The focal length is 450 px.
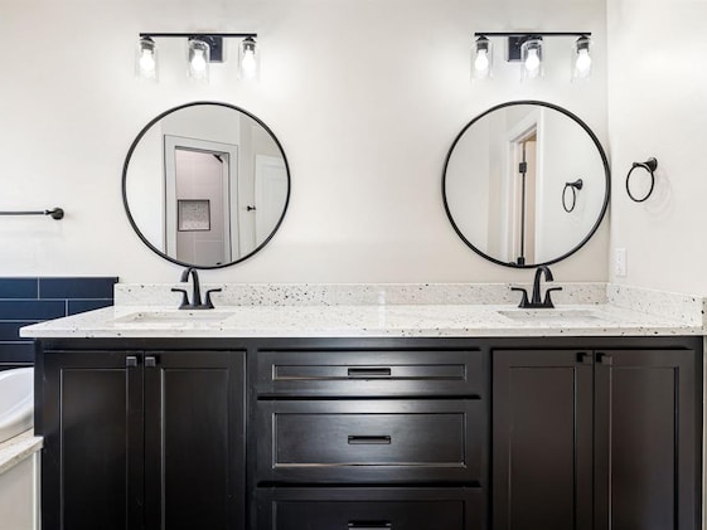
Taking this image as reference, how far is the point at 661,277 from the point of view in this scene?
1657 mm

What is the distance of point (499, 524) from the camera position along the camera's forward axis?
1.45 m

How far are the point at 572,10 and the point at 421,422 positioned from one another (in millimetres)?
1978

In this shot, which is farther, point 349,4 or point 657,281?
point 349,4

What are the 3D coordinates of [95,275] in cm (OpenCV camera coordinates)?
(-119, 5, 211)

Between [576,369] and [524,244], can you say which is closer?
[576,369]

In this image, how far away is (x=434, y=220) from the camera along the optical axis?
2.08 m

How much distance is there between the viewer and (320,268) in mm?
2100

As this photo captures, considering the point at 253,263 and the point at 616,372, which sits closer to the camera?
the point at 616,372

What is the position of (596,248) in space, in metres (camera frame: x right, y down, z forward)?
(1.14, -0.08, 2.06)

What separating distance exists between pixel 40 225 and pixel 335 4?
1.70 m

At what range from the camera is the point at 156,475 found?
1.48 metres

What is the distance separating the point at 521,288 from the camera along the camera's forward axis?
6.55 feet

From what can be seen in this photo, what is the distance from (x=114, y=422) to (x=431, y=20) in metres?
2.10

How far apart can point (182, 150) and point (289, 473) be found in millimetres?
1488

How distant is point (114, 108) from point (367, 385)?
1727 mm

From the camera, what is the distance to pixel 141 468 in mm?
1484

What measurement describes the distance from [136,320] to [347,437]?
3.34 ft

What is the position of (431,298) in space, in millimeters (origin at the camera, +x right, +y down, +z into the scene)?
(363, 158, 2061)

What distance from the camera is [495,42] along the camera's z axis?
2.07m

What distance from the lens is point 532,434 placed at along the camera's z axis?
144 cm
